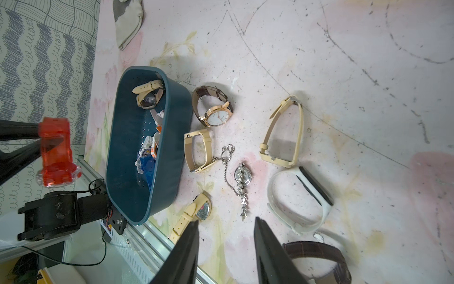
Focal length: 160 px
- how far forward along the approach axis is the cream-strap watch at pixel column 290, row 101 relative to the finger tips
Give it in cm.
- about 12.3 cm
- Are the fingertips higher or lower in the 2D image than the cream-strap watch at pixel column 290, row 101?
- lower
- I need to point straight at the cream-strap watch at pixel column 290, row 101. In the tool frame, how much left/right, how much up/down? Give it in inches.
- 3.0 in right, 1.6 in up
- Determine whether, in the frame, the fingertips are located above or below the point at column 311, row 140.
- below
